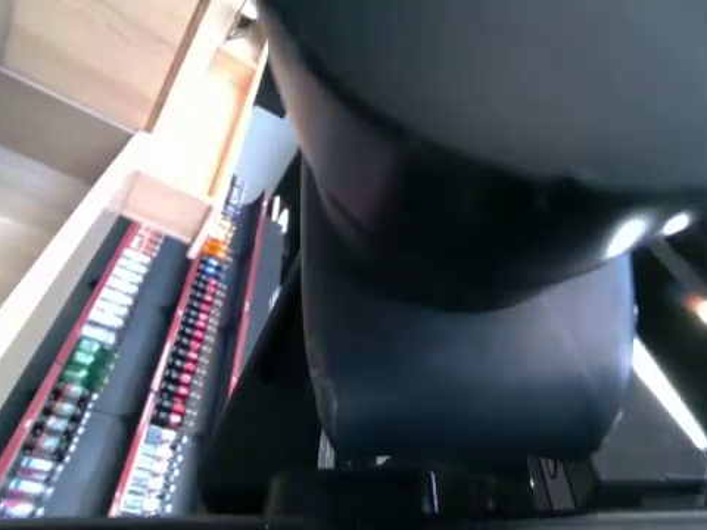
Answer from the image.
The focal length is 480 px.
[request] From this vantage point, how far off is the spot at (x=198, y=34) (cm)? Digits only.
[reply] 82.8
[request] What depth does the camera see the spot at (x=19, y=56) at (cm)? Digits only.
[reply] 84.4
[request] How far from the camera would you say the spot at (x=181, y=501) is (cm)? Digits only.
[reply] 233.4
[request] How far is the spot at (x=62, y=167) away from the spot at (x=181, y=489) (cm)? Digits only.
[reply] 193.8
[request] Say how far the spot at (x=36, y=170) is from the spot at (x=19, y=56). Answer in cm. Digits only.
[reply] 19.9
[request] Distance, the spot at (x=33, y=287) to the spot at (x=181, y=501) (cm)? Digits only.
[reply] 215.9
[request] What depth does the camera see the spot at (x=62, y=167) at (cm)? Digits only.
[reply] 95.5
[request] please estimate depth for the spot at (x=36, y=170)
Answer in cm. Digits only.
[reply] 92.3
